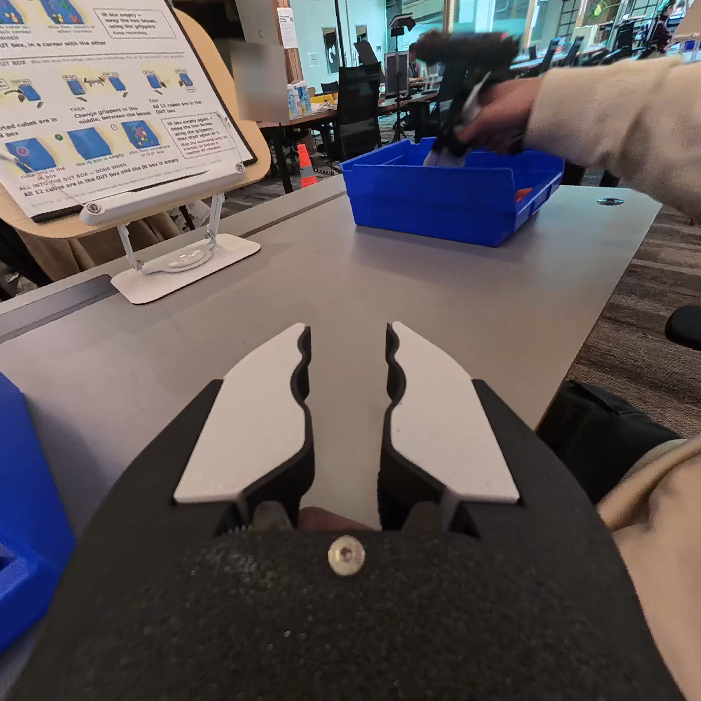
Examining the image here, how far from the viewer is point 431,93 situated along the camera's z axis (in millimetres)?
3500

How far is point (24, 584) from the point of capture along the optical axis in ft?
0.459

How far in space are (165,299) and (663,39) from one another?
6.324m

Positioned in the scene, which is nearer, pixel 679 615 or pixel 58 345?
pixel 679 615

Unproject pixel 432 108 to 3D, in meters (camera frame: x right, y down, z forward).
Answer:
(0.976, -2.841, 3.484)

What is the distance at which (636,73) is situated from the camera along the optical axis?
0.955ft

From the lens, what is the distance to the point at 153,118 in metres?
0.385

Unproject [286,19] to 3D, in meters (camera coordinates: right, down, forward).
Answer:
(-0.933, -4.897, 4.385)

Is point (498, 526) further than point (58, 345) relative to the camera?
No

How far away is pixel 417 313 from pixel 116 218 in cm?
37.6

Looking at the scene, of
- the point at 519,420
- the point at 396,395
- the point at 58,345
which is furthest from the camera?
the point at 58,345

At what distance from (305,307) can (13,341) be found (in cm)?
40.8

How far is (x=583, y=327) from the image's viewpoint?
0.910 feet

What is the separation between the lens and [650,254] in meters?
1.647

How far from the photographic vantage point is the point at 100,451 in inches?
9.82

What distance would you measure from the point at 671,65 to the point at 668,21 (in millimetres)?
6507

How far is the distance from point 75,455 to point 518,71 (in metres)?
5.864

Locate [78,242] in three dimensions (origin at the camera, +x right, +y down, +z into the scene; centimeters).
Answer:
(-119.8, -47.6, 132.3)

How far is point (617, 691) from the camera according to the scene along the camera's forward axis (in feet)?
0.121

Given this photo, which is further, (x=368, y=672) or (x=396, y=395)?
(x=396, y=395)

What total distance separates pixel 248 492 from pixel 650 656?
0.068 meters

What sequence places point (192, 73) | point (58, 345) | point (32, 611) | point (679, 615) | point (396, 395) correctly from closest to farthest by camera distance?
point (396, 395) < point (32, 611) < point (679, 615) < point (58, 345) < point (192, 73)

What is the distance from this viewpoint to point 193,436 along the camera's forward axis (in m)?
0.075
